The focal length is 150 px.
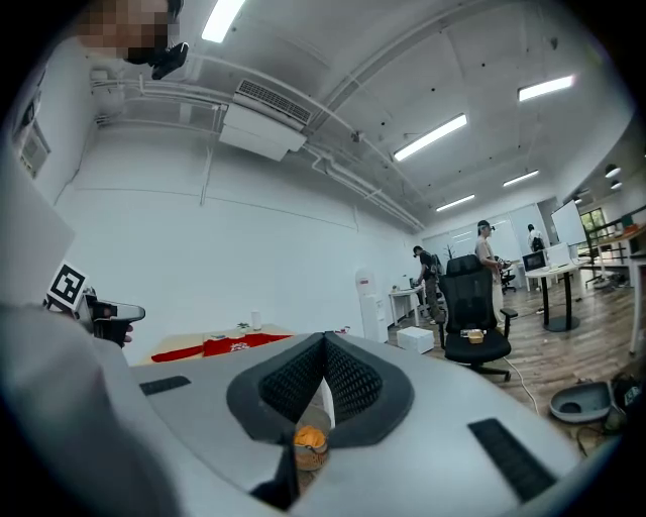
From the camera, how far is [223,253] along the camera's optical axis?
1.380 metres

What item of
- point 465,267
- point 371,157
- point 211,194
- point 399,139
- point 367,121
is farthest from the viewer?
point 371,157

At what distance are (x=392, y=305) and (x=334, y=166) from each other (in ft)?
9.774

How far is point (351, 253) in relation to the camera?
2.721 m

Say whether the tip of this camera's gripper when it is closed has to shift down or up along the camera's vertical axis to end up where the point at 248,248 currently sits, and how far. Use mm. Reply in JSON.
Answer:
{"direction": "up", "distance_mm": 158}

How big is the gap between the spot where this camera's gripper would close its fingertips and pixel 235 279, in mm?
1577

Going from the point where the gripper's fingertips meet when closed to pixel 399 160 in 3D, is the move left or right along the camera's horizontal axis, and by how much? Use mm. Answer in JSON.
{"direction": "right", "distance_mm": 1189}

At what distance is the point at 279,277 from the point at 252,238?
0.532m

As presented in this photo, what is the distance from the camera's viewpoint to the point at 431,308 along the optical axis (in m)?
2.789

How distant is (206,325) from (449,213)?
655.2 centimetres

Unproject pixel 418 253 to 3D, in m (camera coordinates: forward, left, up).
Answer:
(2.941, -2.000, 0.096)

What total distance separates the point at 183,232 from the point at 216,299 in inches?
28.49

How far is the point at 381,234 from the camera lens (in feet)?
12.126

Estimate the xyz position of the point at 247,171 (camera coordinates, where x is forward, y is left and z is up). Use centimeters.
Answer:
(176.1, 101.8, 117.0)

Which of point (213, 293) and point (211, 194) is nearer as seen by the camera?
point (213, 293)

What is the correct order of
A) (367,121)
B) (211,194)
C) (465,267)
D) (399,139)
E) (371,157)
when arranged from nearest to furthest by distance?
(465,267) < (211,194) < (367,121) < (399,139) < (371,157)

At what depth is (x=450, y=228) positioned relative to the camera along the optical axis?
4.245 meters

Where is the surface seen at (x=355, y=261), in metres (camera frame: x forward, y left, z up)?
(2.744, -0.579, -0.046)

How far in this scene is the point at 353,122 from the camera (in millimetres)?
2097

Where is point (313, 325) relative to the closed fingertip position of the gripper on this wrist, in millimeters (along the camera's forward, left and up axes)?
(1747, 127, -803)

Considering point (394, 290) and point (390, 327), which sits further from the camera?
point (394, 290)

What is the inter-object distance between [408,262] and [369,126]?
3945 mm

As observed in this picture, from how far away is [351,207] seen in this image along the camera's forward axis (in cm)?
311.3

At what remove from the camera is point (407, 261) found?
14.852ft

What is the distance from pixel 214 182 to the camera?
4.723ft

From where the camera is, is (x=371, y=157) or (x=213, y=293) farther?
(x=371, y=157)

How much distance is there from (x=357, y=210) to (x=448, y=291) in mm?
2486
